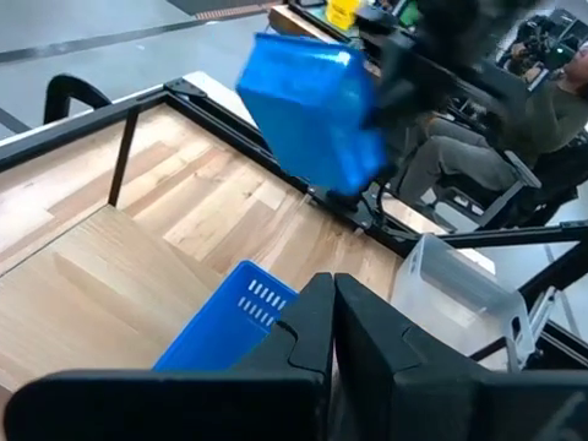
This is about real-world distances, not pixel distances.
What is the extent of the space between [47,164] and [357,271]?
0.45m

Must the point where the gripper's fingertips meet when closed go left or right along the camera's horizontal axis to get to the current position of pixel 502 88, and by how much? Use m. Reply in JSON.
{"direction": "right", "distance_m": 0.162}

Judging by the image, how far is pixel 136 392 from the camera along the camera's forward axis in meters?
0.03

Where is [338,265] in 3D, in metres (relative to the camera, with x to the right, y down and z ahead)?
(0.069, 0.069, 0.609)

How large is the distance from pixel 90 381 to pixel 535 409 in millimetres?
39

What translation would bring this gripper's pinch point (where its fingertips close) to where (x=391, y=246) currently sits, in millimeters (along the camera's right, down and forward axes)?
(159, 26, 584)

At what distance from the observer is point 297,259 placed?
577mm

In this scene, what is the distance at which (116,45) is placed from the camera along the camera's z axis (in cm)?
246.8

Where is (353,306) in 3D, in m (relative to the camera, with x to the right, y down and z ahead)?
(0.012, 0.018, 0.082)

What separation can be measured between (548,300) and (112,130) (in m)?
0.73

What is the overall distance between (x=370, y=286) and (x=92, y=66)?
223.0 cm

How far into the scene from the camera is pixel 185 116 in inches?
27.74

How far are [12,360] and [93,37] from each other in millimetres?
2640

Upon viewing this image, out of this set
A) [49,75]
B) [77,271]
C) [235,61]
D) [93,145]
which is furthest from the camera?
[235,61]

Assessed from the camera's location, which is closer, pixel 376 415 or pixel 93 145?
pixel 376 415

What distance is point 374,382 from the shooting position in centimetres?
6.8

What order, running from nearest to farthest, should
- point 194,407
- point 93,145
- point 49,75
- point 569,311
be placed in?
point 194,407 < point 93,145 < point 49,75 < point 569,311

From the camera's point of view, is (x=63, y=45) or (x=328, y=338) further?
(x=63, y=45)

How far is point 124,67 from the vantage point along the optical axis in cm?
233.0

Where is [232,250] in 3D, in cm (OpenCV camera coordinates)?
(-8.2, 4.0, 53.2)

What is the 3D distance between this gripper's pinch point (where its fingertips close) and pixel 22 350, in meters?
0.30

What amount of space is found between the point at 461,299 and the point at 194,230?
1.505 feet

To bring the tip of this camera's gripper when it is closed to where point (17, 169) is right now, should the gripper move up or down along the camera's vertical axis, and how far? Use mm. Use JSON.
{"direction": "up", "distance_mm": 80}

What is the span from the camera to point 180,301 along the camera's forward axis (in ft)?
1.29

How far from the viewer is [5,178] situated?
17.96 inches

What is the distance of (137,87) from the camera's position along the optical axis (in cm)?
225.5

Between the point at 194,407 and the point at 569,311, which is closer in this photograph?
the point at 194,407
